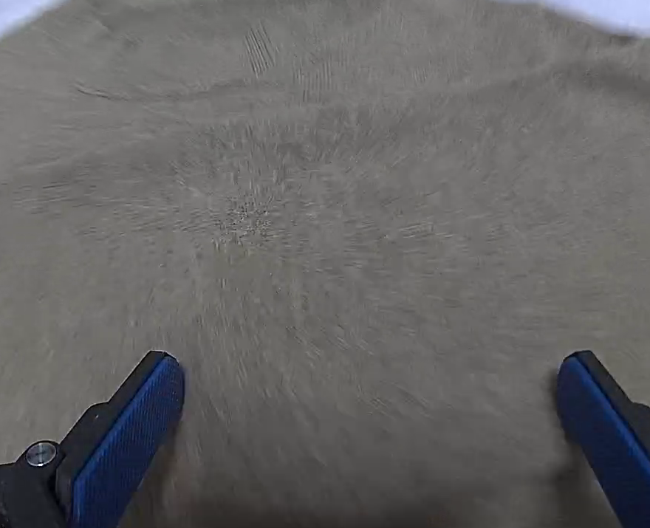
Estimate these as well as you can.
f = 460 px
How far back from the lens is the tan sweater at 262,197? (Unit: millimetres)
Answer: 142 millimetres
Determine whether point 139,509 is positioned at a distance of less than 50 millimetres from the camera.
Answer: No
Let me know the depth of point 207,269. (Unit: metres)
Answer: 0.134 metres
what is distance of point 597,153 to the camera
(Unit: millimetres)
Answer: 136 millimetres
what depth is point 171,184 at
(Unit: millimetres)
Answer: 144 millimetres
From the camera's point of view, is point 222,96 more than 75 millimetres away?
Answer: Yes
